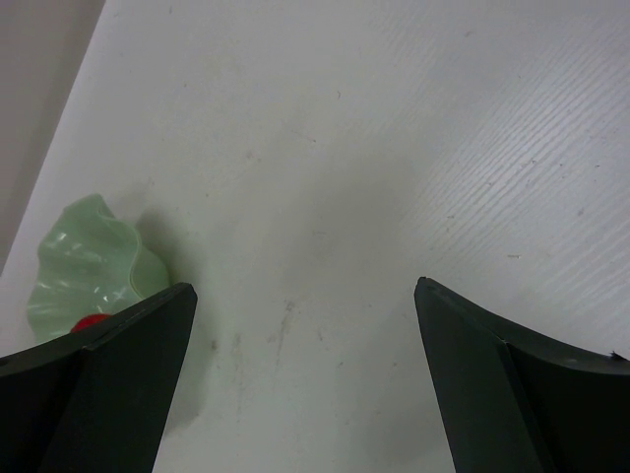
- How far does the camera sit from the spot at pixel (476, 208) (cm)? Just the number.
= 22.3
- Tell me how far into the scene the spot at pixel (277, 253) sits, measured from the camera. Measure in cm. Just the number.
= 30.6
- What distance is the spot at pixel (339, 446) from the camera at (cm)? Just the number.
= 27.1
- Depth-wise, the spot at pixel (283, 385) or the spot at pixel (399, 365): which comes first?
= spot at pixel (399, 365)
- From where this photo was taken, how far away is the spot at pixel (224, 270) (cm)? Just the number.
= 34.0
